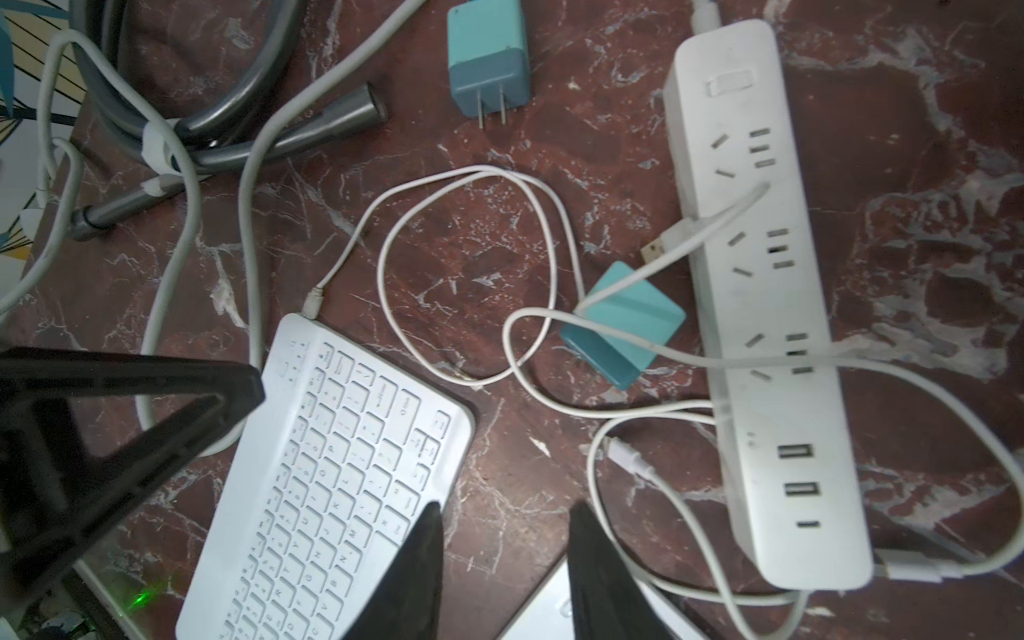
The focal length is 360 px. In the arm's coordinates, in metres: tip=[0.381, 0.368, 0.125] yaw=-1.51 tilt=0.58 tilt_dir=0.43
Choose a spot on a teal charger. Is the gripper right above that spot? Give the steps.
Teal charger: pixel (644, 309)
Going straight down, the gripper lands at: (550, 428)
Offset right in the picture ~ 0.046 m
Offset up in the picture ~ 0.058 m
Picture right, in the arm's axes = (cos(yaw), sin(yaw)) = (cos(-1.51), sin(-1.51)) = (0.061, -0.998)
Picture up, in the arm's axes = (-sin(yaw), cos(yaw)) = (0.998, 0.061)
Move = offset right * picture right + offset up * picture up = 0.046 * (0.061, -0.998) + 0.058 * (0.998, 0.061) = (0.061, -0.042) m
Target = tip + move = (0.381, 0.368) + (0.061, -0.042) = (0.442, 0.326) m
Distance to move = sqrt(0.061**2 + (-0.042)**2) = 0.074 m
Lined up (within 0.02 m)? 0.074 >= 0.02, so no
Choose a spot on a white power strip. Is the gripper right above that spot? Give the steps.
White power strip: pixel (759, 333)
Going straight down, the gripper lands at: (550, 428)
Offset right in the picture ~ 0.091 m
Offset up in the picture ~ 0.049 m
Picture right, in the arm's axes = (cos(yaw), sin(yaw)) = (cos(-1.51), sin(-1.51)) = (0.061, -0.998)
Picture up, in the arm's axes = (-sin(yaw), cos(yaw)) = (0.998, 0.061)
Move = offset right * picture right + offset up * picture up = 0.091 * (0.061, -0.998) + 0.049 * (0.998, 0.061) = (0.054, -0.088) m
Target = tip + move = (0.381, 0.368) + (0.054, -0.088) = (0.435, 0.280) m
Distance to move = sqrt(0.054**2 + (-0.088)**2) = 0.103 m
Lined up (within 0.02 m)? 0.103 >= 0.02, so no
